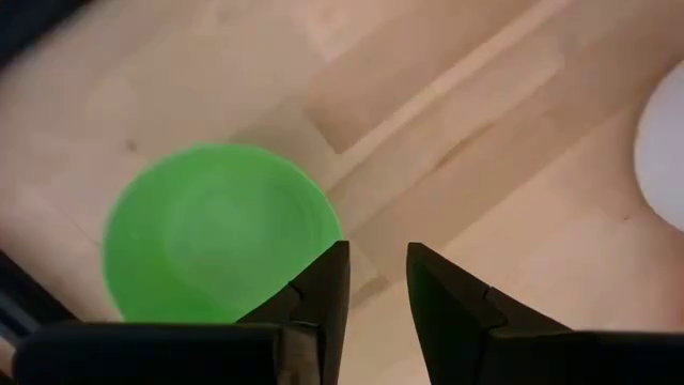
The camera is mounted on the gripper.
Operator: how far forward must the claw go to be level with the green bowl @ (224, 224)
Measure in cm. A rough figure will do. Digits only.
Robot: 8
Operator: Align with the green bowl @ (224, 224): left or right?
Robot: left
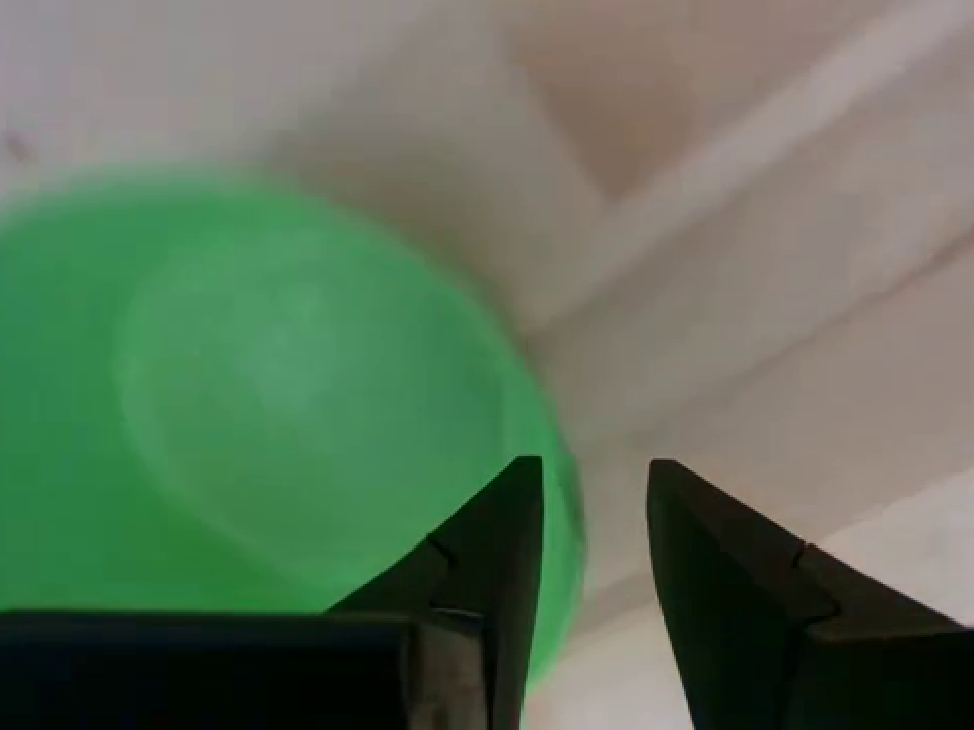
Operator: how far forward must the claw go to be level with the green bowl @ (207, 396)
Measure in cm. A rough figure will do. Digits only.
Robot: 5
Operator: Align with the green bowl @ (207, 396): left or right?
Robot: left
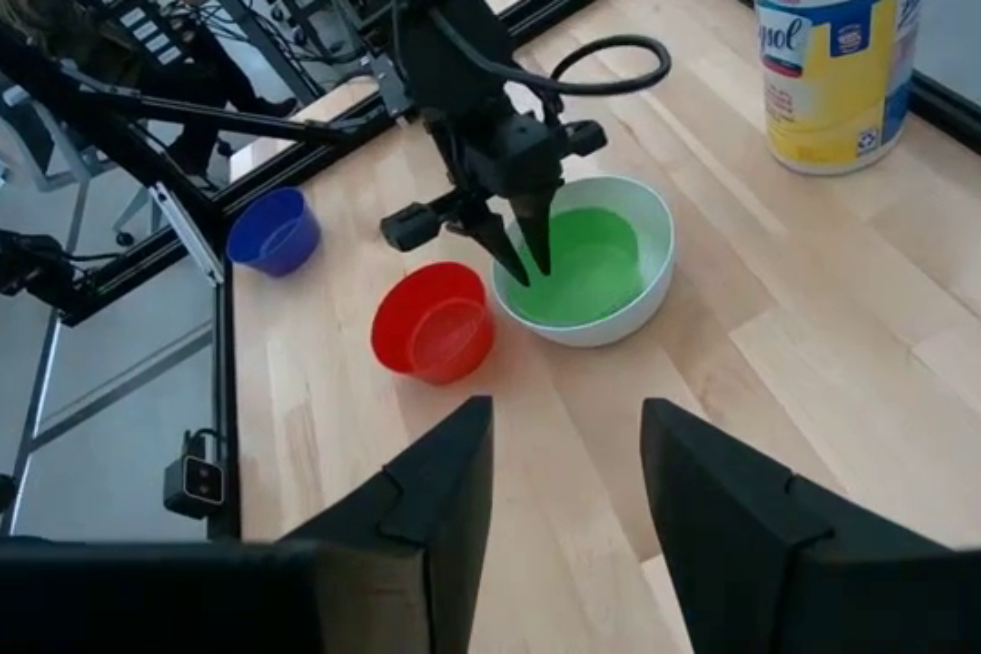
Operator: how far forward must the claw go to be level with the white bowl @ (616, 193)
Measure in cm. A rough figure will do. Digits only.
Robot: 44
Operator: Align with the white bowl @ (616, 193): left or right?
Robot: right
